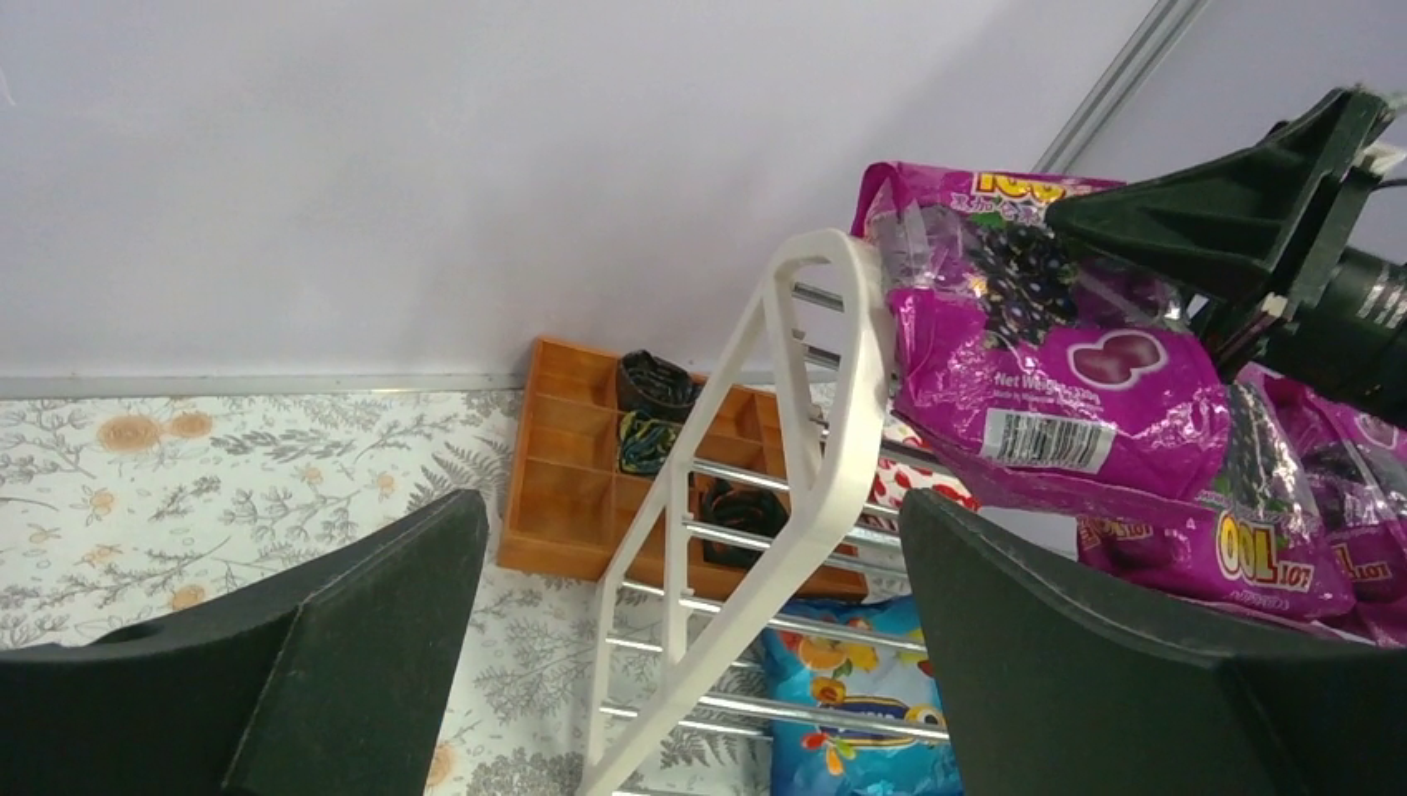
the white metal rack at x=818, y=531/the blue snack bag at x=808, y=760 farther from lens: blue snack bag
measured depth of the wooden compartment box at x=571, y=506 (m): 0.66
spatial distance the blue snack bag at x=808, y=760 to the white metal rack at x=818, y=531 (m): 0.34
